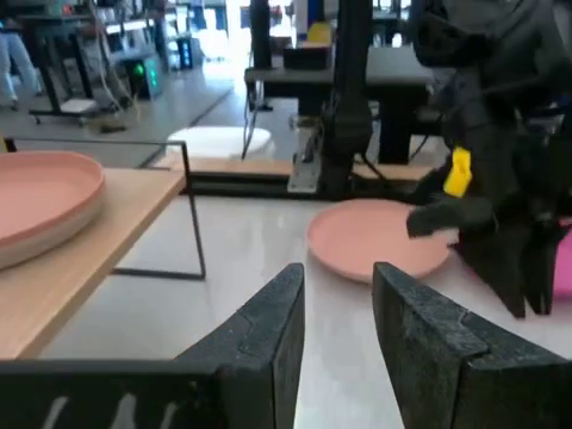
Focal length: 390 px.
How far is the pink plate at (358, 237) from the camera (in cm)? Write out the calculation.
Real size ≈ 18.8 cm
Edges: (308, 241), (447, 241)
Size in the image = 447 - 308 = 139 px
Distance from the camera = focal length · real size / size in the image = 390 · 18.8 / 139 = 52.7 cm
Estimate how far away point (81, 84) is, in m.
3.77
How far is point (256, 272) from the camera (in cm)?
49.7
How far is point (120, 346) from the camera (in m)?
0.39
